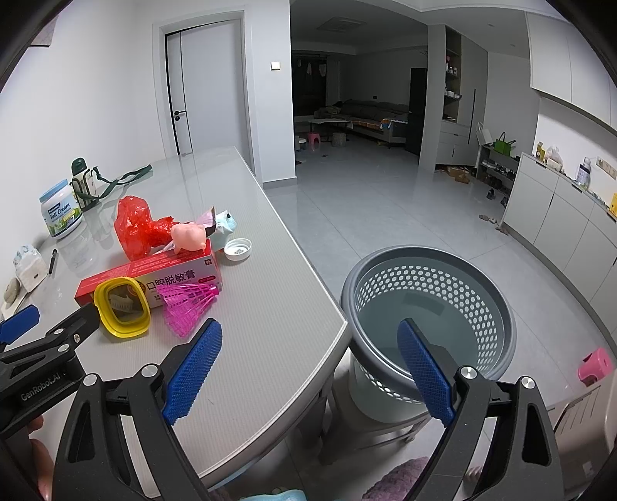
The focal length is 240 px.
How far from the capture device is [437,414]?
61 mm

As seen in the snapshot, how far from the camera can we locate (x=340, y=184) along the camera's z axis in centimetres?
247.8

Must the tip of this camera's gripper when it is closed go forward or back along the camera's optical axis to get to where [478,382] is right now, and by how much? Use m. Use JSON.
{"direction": "back", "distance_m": 0.070}

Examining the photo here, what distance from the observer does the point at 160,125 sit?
5.280 ft

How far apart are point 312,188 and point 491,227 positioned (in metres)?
1.914

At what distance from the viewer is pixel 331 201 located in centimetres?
214.5

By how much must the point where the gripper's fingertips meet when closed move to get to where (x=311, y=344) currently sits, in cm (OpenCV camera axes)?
(0.0, 4.2, 9.2)

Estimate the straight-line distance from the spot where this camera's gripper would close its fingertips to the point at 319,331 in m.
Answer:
0.109

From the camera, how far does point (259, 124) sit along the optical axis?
1.980 metres

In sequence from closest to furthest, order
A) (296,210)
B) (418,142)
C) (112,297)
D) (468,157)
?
(112,297)
(296,210)
(468,157)
(418,142)

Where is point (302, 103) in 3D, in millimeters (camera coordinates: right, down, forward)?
(-209, -4586, 5718)

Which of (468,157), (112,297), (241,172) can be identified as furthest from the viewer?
(468,157)

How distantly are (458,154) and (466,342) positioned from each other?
380.3cm

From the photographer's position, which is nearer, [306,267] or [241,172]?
[306,267]

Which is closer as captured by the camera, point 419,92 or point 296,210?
point 296,210

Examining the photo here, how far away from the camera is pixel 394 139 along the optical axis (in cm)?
385.6

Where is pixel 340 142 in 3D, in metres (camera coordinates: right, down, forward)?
(0.569, -2.188, 3.897)

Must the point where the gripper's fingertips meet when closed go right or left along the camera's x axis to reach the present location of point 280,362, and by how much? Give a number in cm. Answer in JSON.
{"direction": "left", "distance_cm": 2.8}

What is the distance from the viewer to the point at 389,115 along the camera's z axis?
400.5 centimetres

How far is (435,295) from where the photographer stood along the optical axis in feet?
1.314

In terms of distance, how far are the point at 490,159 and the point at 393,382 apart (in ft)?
13.892

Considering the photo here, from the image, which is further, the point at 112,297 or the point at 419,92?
the point at 419,92

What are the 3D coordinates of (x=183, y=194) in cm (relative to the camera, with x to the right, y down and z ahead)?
(-32.3, -17.5, 52.9)

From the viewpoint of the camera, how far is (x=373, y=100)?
4.684m

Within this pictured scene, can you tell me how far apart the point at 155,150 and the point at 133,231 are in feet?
6.805

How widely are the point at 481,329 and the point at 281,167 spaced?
2396mm

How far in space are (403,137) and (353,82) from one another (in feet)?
9.769
